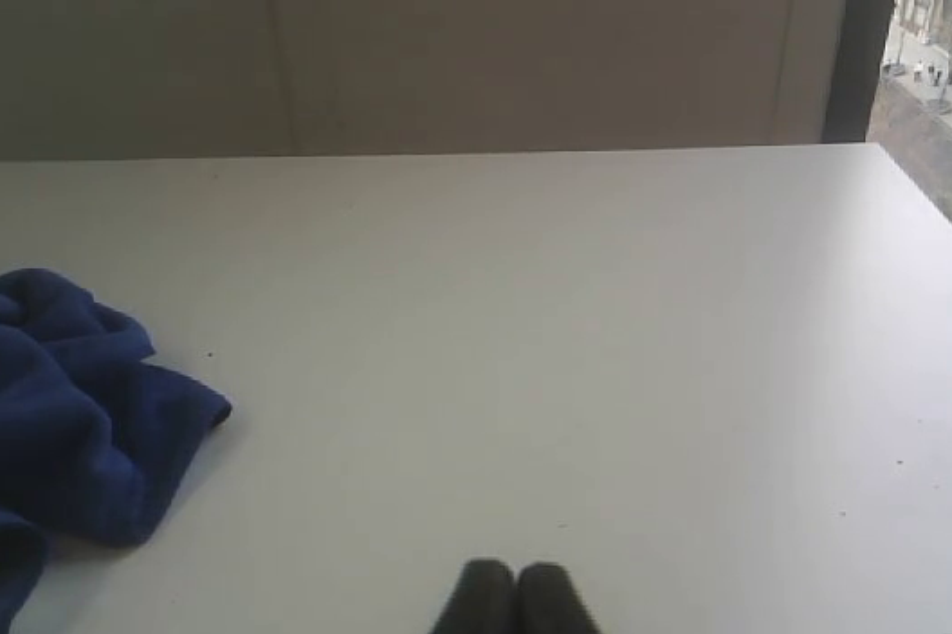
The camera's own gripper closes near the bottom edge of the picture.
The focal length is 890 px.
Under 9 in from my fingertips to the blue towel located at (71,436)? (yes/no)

no

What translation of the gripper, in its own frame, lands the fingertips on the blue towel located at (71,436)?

left: 6.9 in, then down: 2.8 in, then forward: 9.2 in

